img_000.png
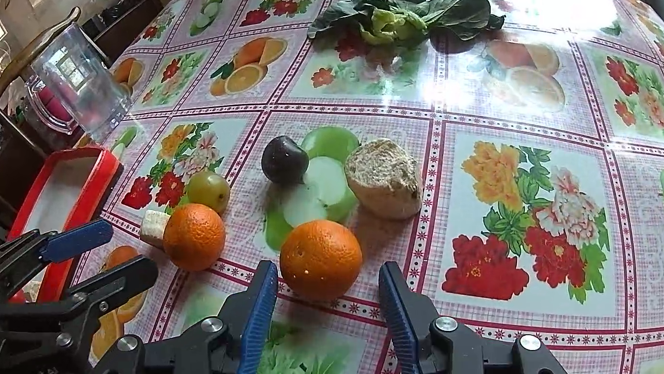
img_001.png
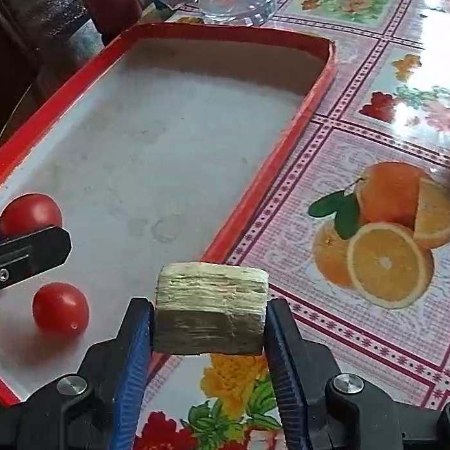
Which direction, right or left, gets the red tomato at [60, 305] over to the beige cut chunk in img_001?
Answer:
right
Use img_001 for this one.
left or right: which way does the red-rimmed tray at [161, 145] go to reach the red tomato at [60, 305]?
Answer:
left
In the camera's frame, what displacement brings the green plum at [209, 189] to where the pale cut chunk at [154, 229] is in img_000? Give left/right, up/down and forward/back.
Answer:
left: 3.6cm, down: 2.4cm and back: 0.6cm
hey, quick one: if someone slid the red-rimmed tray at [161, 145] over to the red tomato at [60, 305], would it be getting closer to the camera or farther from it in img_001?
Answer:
closer
